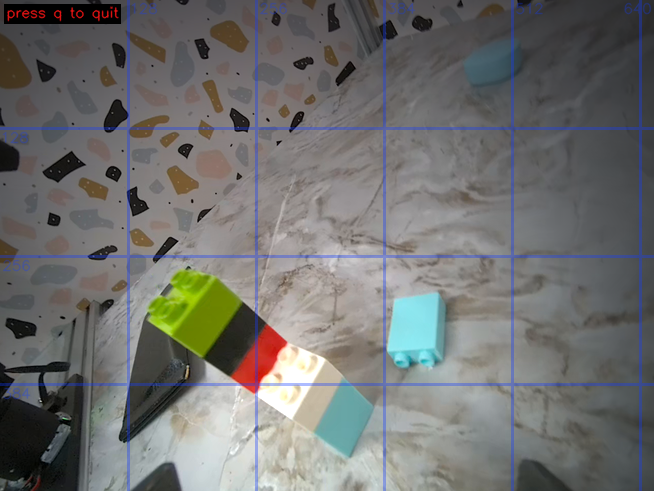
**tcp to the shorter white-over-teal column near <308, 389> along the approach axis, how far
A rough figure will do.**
69 mm

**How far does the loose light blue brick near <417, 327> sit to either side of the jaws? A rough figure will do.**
40 mm to the right

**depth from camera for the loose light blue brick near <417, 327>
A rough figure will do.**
213 mm

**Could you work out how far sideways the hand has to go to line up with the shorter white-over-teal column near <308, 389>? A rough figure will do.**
22 mm to the left

